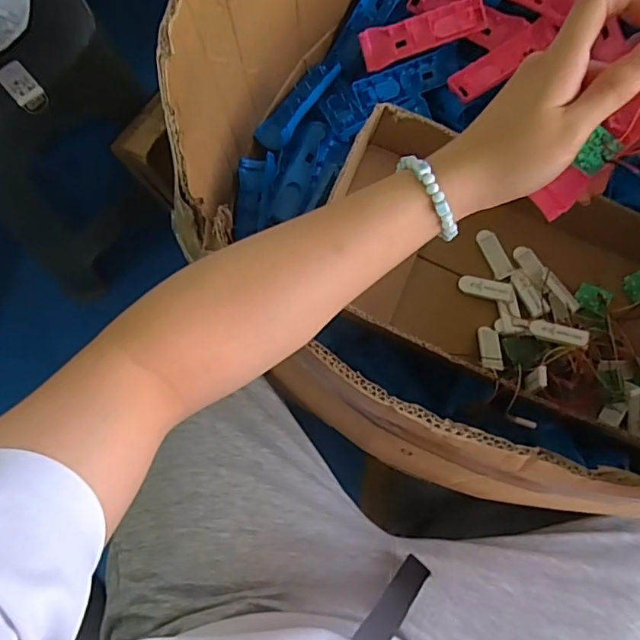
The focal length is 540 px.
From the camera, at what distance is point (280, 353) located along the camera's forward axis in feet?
1.111

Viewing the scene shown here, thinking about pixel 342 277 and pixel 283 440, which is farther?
pixel 283 440

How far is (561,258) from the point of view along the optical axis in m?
0.649

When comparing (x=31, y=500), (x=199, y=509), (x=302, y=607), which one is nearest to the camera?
(x=31, y=500)

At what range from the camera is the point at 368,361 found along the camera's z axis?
584 millimetres

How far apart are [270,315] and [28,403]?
0.132m

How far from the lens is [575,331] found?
0.559 metres

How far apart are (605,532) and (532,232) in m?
0.341

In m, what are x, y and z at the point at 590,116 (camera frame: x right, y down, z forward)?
(0.147, -0.110, 0.294)

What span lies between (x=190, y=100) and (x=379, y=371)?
32.5 centimetres

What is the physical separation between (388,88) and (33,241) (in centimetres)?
68.2

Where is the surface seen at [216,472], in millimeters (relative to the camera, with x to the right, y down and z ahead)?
(-95, 140, 497)

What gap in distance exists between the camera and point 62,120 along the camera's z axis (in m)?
0.834

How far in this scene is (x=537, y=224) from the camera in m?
0.653

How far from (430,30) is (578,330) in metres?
0.420

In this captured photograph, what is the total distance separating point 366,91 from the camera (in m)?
0.686

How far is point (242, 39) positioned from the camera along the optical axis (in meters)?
0.568

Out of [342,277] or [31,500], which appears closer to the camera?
[31,500]

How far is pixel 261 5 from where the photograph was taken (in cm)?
57.5

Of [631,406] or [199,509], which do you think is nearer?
[199,509]

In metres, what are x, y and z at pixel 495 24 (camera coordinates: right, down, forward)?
(0.225, -0.379, 0.697)

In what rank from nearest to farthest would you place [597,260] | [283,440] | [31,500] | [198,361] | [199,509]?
[31,500], [198,361], [199,509], [283,440], [597,260]

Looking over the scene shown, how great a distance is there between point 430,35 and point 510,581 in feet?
2.080
